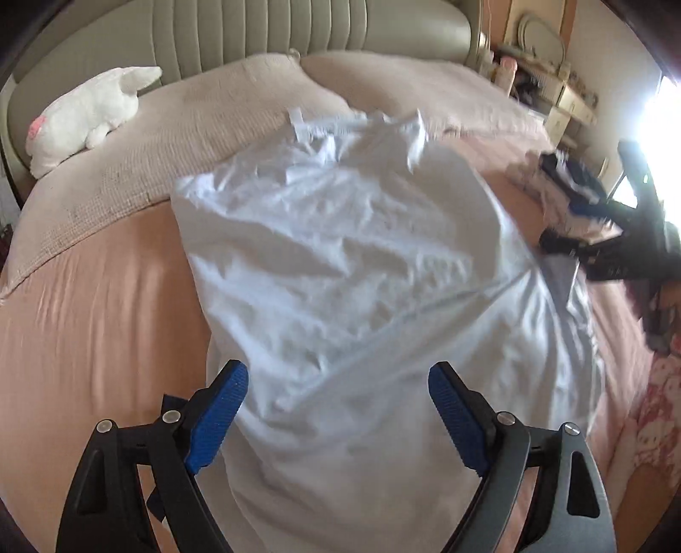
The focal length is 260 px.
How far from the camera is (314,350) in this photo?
175 mm

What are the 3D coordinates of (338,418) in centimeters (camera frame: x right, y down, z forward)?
(0.1, 8.4, 15.9)

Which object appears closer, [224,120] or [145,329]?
[145,329]

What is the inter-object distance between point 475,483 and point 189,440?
0.615 feet

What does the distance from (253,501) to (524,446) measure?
15.9cm

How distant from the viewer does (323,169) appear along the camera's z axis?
27.6 cm

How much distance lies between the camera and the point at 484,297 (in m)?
0.206

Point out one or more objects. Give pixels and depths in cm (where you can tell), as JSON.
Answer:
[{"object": "white shirt", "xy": [341, 264], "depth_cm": 21.2}, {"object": "pillows", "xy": [204, 111], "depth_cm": 27.5}, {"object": "pink bed", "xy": [94, 306]}]

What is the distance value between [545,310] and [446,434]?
0.529ft

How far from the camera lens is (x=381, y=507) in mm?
127

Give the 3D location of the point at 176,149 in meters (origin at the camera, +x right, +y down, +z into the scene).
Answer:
(-0.201, -0.180, 0.250)

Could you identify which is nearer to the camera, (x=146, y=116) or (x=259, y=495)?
(x=259, y=495)

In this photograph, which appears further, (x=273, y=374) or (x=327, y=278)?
(x=327, y=278)

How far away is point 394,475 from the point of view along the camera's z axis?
0.140 m

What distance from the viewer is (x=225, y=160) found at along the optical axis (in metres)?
0.270

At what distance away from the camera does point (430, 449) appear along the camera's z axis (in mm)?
149

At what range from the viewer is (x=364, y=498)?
0.131 m

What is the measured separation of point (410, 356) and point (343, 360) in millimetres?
49
